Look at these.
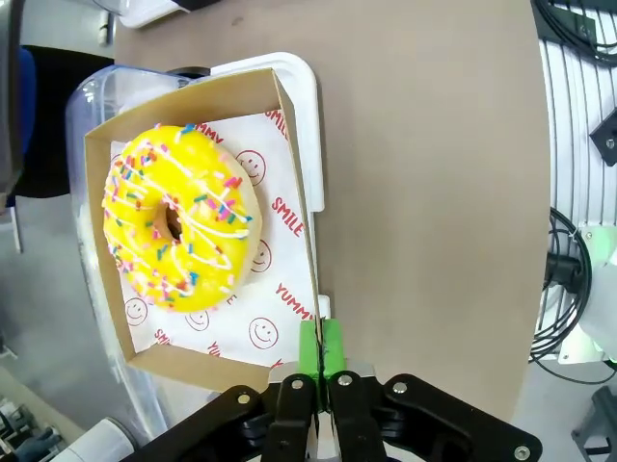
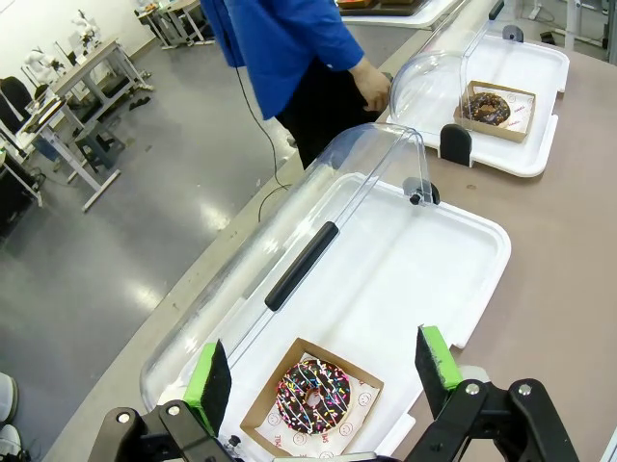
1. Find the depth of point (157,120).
approx. 315.0 centimetres
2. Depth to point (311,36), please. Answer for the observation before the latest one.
approx. 35.6 centimetres
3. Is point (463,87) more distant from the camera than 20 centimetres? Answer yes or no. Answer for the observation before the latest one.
yes
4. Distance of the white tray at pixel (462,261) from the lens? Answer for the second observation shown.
approx. 44.6 centimetres
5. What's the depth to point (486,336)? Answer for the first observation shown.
approx. 36.7 centimetres
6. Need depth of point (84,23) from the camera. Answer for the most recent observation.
approx. 358.2 centimetres
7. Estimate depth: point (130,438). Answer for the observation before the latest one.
approx. 227.3 centimetres
